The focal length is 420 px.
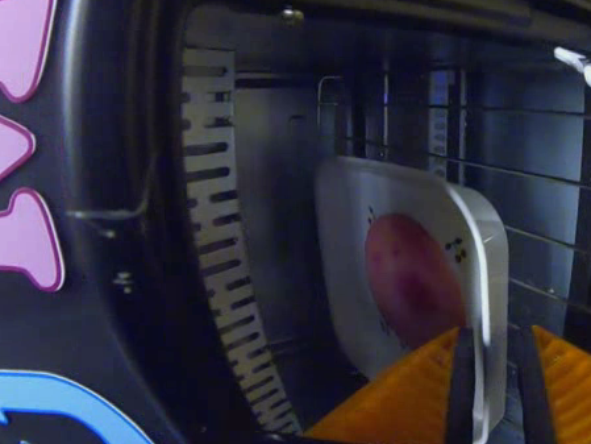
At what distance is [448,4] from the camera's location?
0.09m

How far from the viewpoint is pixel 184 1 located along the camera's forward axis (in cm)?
7.5

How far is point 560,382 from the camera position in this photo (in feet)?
0.30

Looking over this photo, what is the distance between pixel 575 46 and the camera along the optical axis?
10.2cm

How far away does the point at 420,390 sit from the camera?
0.340ft

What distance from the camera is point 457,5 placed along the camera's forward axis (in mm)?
85

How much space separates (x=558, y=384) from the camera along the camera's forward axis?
9.0 centimetres

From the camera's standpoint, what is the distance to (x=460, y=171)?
7.22 inches
